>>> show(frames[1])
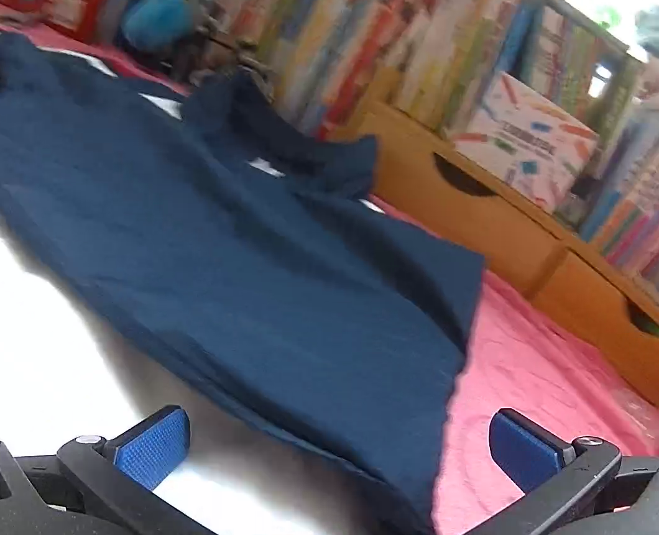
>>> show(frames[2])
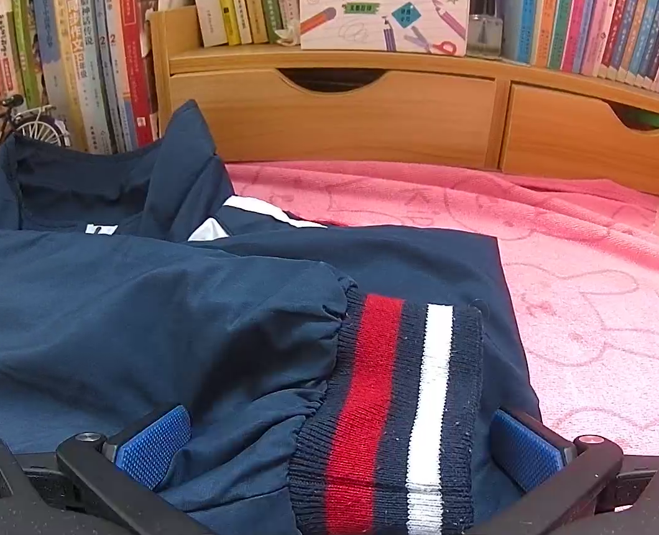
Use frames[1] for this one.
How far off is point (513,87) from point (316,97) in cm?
21.0 cm

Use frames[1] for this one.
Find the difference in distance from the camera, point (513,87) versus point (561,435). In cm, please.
13.2 cm

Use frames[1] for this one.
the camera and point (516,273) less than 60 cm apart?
Yes

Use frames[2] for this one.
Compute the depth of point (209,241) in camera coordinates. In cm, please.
20.1 cm

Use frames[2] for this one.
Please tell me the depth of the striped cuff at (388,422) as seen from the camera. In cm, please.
12.1 cm

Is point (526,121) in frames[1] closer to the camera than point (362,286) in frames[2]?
No

